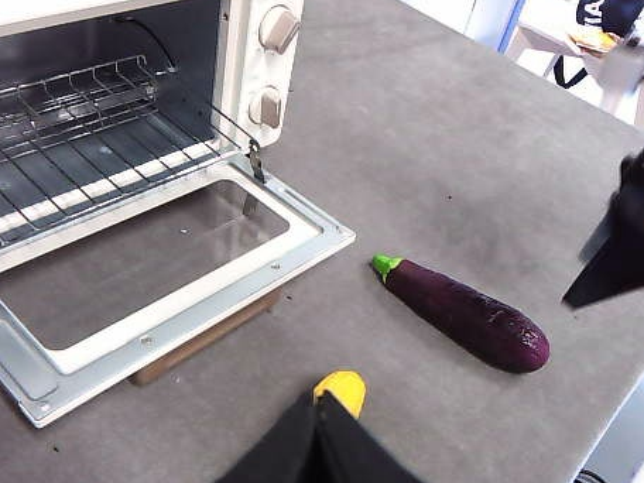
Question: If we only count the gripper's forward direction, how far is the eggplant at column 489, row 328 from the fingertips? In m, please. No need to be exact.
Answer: 0.37 m.

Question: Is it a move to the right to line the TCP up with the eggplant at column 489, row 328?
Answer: Yes.

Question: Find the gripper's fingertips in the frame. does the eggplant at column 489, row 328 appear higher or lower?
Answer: Higher.

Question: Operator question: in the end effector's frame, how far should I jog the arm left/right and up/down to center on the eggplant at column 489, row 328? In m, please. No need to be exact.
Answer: 0.14 m to the right, 0.14 m down.

